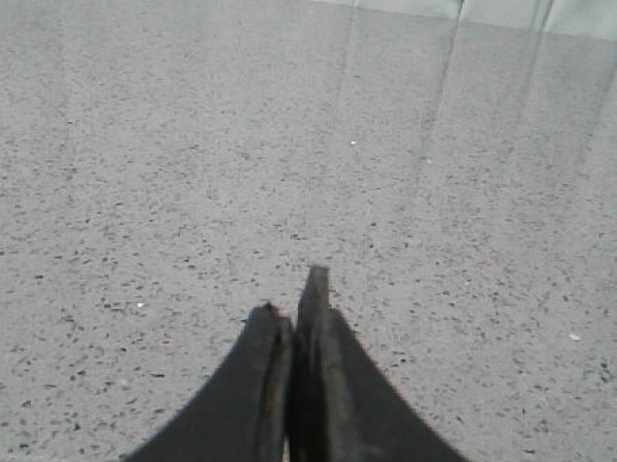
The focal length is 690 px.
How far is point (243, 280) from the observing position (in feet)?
0.864

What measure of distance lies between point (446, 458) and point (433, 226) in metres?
0.253

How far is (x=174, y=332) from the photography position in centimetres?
23.2

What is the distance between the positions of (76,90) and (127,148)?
0.087 m

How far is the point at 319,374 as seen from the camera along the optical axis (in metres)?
0.097

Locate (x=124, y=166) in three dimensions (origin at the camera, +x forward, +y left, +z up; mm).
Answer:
(333, 89, 31)

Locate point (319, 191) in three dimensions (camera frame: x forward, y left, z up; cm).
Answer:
(33.8, -0.6, 1.9)

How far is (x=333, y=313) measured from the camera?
0.112 meters

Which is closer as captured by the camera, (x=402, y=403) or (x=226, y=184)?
(x=402, y=403)

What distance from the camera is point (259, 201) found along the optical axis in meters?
0.321

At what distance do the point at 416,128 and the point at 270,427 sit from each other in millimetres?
369

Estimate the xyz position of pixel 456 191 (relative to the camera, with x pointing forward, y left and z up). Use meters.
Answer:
(0.359, -0.077, 0.021)

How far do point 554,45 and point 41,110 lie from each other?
524mm

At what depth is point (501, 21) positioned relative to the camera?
2.459ft

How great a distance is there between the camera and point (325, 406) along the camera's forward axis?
8.9cm

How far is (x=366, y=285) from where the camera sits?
272mm

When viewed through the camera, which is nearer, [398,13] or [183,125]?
[183,125]

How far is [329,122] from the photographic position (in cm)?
42.2

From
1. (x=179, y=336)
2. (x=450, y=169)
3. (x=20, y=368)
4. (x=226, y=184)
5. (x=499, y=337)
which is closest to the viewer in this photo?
(x=20, y=368)

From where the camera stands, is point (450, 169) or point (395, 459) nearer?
point (395, 459)

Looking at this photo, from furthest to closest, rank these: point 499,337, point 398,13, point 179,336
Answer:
point 398,13 → point 499,337 → point 179,336

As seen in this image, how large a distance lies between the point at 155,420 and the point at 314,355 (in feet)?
0.357

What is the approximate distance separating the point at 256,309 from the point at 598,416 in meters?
0.153
